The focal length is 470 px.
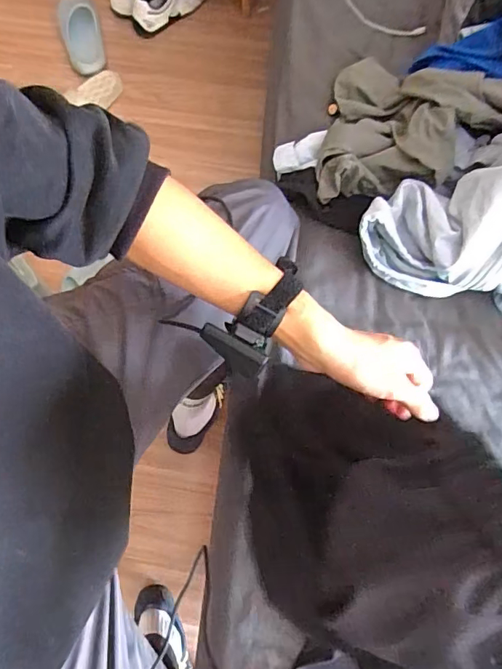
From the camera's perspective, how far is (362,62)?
2.697 feet

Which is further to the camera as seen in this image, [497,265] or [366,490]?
[497,265]

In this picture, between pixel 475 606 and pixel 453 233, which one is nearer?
pixel 475 606

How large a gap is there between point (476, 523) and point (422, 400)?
0.554 ft

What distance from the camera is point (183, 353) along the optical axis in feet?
1.975

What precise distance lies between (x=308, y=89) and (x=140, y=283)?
0.514m

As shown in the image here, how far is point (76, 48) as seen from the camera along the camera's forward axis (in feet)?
4.529

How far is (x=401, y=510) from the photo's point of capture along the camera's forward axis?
326mm

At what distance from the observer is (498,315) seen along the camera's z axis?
2.380 ft

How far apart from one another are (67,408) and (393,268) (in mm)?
492

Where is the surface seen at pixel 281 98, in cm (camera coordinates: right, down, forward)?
(4.2, -41.4, 90.7)

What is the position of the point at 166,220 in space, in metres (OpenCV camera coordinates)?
(-0.075, -0.092, 0.399)

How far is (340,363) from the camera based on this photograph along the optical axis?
431 mm

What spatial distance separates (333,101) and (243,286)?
1.707 ft

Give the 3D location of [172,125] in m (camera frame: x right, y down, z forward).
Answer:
(-0.227, -0.555, 1.321)

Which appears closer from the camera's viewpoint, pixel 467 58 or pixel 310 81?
pixel 467 58

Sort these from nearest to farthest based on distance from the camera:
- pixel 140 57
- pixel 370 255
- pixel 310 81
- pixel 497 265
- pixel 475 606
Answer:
1. pixel 475 606
2. pixel 497 265
3. pixel 370 255
4. pixel 310 81
5. pixel 140 57

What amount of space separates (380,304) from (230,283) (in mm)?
364

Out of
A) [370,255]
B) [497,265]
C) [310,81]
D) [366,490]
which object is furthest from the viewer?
[310,81]

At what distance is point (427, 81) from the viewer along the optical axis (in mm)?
726

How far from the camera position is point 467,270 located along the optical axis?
644 mm

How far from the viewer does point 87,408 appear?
0.447 metres

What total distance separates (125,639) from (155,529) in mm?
502
